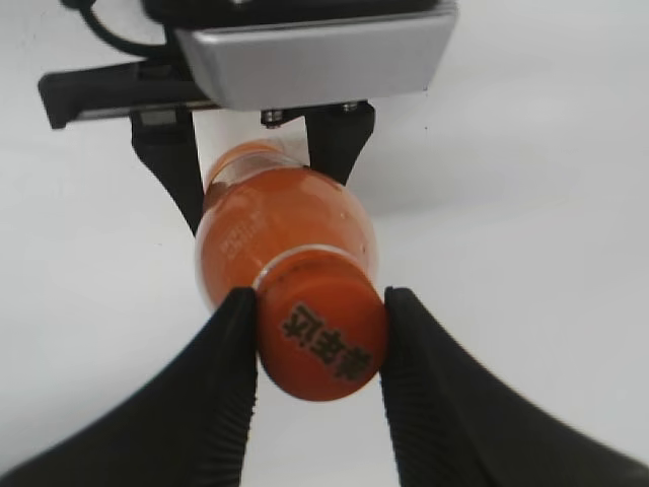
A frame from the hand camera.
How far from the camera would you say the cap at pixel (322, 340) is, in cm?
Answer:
10.6 centimetres
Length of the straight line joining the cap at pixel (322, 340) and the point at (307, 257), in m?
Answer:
0.020 metres
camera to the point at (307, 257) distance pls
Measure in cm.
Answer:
11.6 centimetres
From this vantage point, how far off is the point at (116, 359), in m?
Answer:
0.340 metres
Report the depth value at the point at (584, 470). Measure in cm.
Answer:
5.6 centimetres
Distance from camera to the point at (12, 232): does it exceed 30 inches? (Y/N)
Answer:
N
